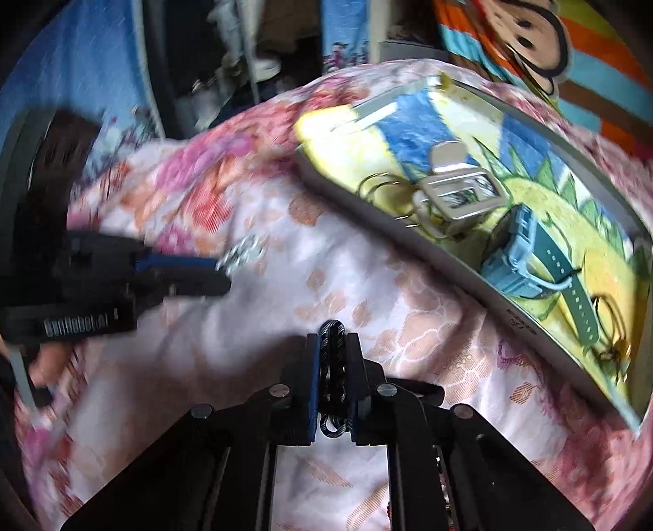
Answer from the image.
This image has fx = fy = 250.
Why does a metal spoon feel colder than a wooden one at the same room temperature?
Metal conducts heat away from your hand faster than wood does.
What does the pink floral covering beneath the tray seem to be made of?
Soft woven fabric
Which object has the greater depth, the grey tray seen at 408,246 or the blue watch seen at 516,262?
the grey tray
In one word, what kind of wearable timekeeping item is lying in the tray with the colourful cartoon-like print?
Watch
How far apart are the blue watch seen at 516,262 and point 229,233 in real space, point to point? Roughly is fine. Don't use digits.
eighteen centimetres
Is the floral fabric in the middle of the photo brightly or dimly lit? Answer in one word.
Brightly
